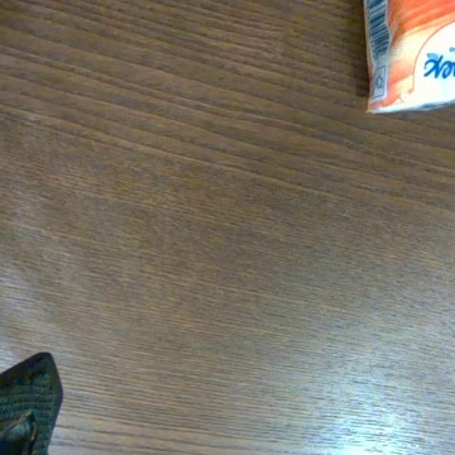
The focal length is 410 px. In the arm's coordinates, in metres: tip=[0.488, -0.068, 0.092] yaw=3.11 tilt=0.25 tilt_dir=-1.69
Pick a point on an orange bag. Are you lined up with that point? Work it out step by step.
Orange bag: pixel (444, 43)
Where the gripper would land: (257, 256)
Error right in the image ≈ 0.063 m
Error up in the image ≈ 0.086 m
Image right, in the arm's axes = (cos(yaw), sin(yaw)) = (cos(3.11), sin(3.11)) = (-1.000, 0.032)
Image up, in the arm's axes = (-sin(yaw), cos(yaw)) = (-0.032, -1.000)
Move = error right × image right + error up × image up = 0.063 × (-1.000, 0.032) + 0.086 × (-0.032, -1.000) = (-0.066, -0.084) m
Goal = tip + move = (0.488, -0.068) + (-0.066, -0.084) = (0.422, -0.152) m
Distance to move = √((-0.066)² + (-0.084)²) = 0.107 m
Lined up (within 0.02 m)? 0.107 ≥ 0.02, so no
